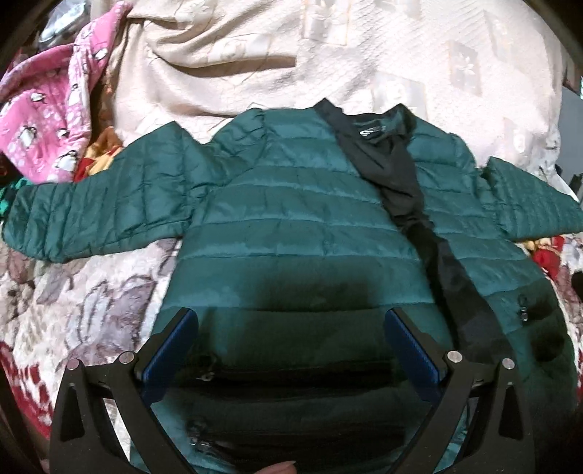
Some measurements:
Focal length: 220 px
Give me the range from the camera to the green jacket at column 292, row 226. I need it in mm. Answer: I'd say 191 millimeters.
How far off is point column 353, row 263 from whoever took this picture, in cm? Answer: Approximately 16.5 centimeters.
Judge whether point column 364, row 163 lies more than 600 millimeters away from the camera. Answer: no
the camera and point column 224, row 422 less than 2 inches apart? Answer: no
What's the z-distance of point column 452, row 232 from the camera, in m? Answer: It's 0.210 meters away.
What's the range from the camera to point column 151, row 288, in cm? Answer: Roughly 16.4 centimeters from the viewpoint.
